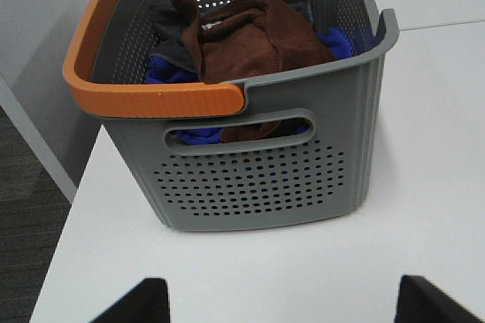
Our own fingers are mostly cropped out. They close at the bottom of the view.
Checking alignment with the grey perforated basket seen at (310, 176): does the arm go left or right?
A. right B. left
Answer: A
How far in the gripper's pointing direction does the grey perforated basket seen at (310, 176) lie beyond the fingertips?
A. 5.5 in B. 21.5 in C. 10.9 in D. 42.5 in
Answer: C
